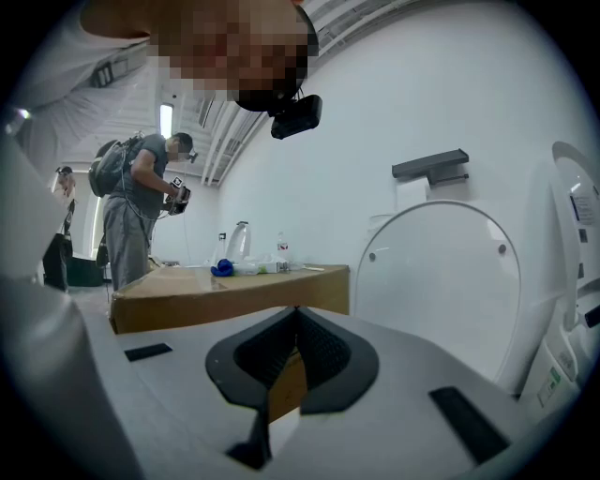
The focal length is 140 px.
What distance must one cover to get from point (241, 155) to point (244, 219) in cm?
101.0

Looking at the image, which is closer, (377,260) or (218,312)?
(218,312)

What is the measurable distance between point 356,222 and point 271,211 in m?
0.75

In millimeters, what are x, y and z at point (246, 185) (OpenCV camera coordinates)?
(-657, -651, 1585)

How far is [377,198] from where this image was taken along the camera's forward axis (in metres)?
0.57

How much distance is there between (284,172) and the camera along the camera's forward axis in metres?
1.05

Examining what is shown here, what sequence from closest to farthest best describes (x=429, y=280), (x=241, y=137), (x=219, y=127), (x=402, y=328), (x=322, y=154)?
(x=429, y=280) → (x=402, y=328) → (x=322, y=154) → (x=219, y=127) → (x=241, y=137)

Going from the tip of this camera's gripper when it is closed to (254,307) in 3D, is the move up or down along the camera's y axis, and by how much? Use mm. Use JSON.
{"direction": "down", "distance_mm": 119}

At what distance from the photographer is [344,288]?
2.083 ft

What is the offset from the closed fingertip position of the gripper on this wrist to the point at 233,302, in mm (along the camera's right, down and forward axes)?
(-146, 92, 186)

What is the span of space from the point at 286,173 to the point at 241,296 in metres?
0.97

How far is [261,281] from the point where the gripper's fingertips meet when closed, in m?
0.33

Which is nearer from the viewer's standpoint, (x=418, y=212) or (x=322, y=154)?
(x=418, y=212)

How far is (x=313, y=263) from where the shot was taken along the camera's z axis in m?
0.85

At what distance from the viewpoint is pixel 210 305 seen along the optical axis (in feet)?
0.84

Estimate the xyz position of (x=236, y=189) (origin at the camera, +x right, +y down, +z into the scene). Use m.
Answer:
(-0.892, -0.689, 1.822)

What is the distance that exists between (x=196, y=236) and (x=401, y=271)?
3.69 m

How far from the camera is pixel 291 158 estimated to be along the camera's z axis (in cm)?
99.6

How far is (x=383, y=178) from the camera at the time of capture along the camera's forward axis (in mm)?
543

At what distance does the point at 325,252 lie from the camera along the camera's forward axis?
780 mm

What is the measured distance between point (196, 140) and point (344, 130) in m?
2.43

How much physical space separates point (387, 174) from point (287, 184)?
70.2cm

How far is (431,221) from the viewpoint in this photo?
23.0 cm

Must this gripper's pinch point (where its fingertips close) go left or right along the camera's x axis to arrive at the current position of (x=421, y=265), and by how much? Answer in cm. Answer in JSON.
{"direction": "right", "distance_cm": 25.5}

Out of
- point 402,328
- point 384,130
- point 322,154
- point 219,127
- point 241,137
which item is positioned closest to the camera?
point 402,328

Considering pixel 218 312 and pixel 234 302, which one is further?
pixel 234 302

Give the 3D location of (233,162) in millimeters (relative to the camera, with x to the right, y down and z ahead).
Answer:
(-1066, -1224, 1984)
